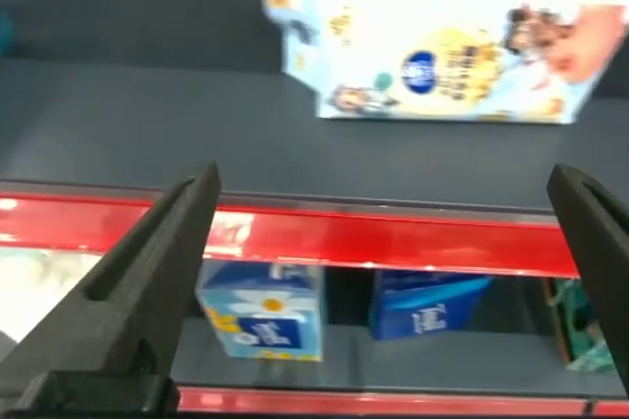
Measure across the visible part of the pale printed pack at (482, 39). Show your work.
True span ≈ 24.5 cm
Edge pixels: (283, 36), (621, 42)
Span in the image = √((621 − 283)² + (42 − 36)²) = 338 px
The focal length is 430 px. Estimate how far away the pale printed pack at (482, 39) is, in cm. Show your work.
Distance = focal length × true span / span in the image = 430 × 24.5 / 338 = 31.2 cm
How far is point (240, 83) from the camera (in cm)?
36.7
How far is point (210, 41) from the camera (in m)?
0.410
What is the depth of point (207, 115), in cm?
33.8
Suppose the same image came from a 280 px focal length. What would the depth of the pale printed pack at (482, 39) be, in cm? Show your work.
Distance = focal length × true span / span in the image = 280 × 24.5 / 338 = 20.3 cm
